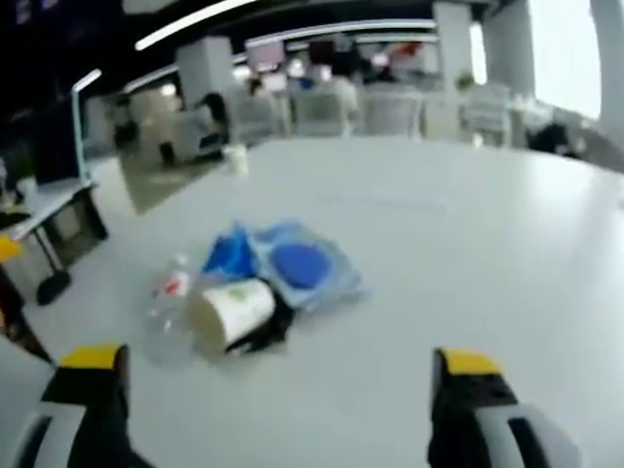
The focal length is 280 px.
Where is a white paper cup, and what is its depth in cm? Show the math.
Location: (229, 312)
Edges: (221, 287), (243, 337)
Size in the image = sqrt((243 - 221)^2 + (337 - 287)^2) = 55 px
True size: about 5.8 cm
Distance from the camera = focal length * true size / size in the image = 280 * 5.8 / 55 = 29.5 cm
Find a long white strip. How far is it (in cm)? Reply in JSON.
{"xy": [193, 16], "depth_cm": 345.0}
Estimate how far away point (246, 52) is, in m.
3.194
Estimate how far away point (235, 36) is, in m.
4.834
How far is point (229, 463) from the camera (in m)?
0.182
